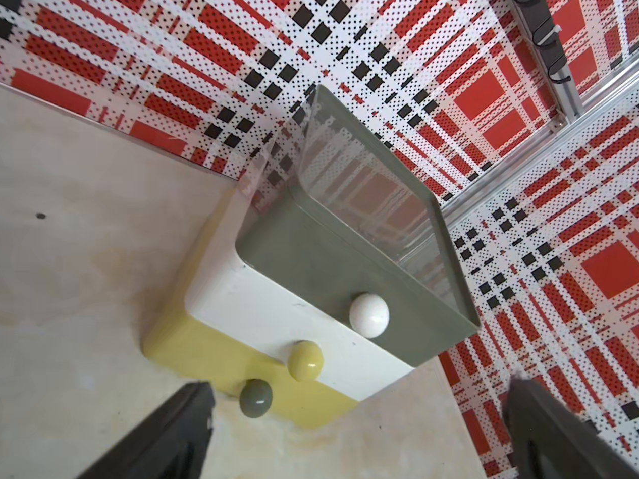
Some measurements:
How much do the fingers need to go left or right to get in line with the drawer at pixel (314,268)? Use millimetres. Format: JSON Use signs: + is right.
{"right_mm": -29}
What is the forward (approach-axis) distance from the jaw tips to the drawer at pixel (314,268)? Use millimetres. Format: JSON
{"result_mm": 121}
